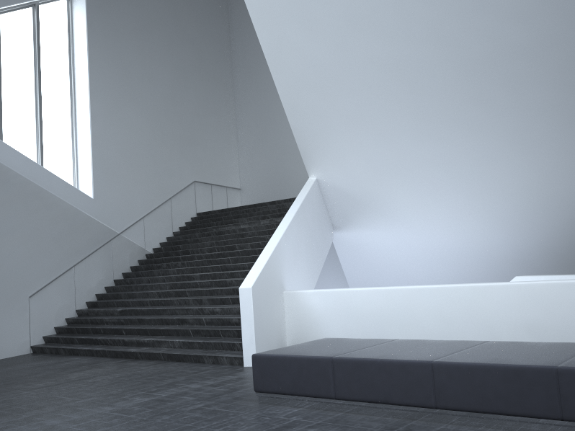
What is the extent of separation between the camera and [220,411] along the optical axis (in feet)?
23.7

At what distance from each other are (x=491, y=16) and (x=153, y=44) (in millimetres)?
13232

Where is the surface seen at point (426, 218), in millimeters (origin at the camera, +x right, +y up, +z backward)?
(3246, -73, -14988)

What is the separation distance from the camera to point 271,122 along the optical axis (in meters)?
24.0

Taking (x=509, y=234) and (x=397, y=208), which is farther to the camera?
(x=397, y=208)

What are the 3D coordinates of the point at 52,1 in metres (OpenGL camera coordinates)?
(-6.34, 5.79, -17.05)

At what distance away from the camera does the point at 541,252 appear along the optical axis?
45.1 feet

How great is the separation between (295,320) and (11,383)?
4936mm

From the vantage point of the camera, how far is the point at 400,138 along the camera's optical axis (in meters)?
13.1

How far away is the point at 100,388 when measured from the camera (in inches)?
364

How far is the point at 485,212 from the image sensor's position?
537 inches

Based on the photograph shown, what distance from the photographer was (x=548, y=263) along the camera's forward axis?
13928 mm

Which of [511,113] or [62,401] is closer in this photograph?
[62,401]

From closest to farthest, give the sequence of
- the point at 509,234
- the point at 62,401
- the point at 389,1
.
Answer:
the point at 62,401 → the point at 389,1 → the point at 509,234

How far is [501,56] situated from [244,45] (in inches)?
637

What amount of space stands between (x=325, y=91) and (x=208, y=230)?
7.60m

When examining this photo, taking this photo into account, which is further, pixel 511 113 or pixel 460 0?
pixel 511 113

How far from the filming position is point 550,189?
39.5 ft

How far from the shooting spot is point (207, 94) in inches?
916

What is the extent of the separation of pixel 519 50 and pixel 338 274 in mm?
13024

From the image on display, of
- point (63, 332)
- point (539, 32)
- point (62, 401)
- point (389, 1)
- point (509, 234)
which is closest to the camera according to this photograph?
point (62, 401)

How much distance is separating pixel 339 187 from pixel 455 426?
405 inches

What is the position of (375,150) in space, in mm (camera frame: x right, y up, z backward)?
(1903, 1419, -13868)
